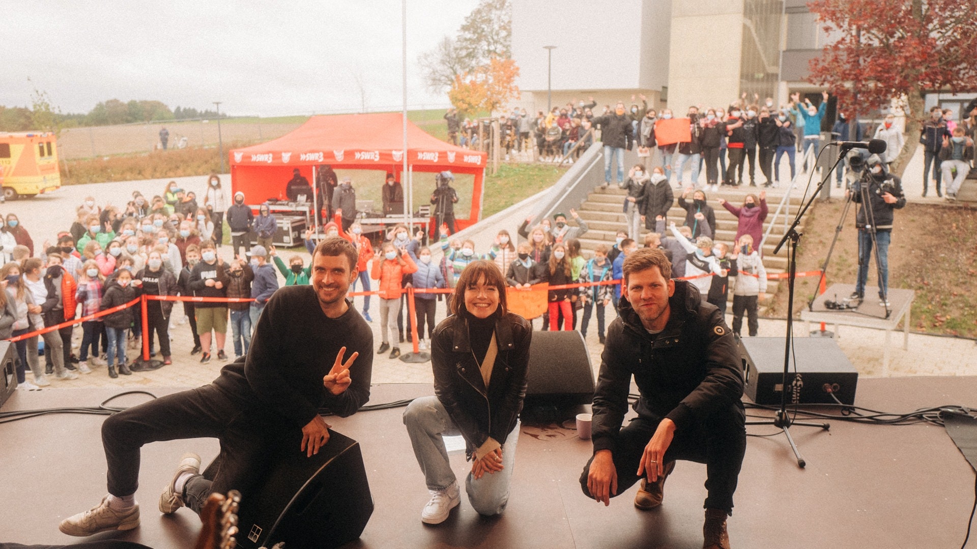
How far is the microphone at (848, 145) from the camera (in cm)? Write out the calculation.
Edge pixels: (830, 144), (886, 144)
True span across the line of sight ≈ 33.1 cm
Apparent span = 886 - 830 = 56 px
Focal length ≈ 710 px
Distance = focal length · true span / apparent span = 710 · 33.1 / 56 = 419.7 cm
